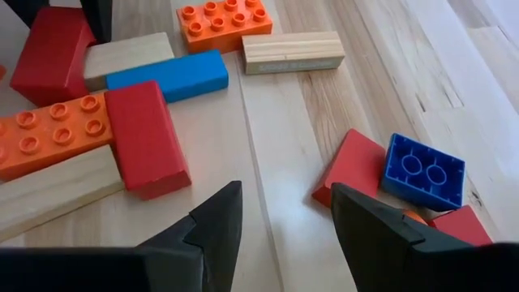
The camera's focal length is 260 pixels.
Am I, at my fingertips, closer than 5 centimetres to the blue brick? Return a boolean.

false

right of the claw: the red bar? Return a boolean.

false

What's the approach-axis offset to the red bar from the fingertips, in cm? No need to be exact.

3

